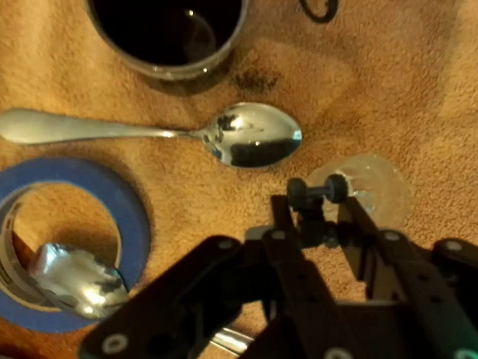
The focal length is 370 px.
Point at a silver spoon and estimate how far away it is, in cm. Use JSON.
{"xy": [252, 136], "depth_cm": 23.2}
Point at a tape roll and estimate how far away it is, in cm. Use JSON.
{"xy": [0, 279], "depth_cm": 22.5}
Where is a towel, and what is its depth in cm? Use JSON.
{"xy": [416, 81], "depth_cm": 25.8}
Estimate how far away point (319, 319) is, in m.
0.079
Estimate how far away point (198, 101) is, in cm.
25.0
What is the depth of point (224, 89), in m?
0.251
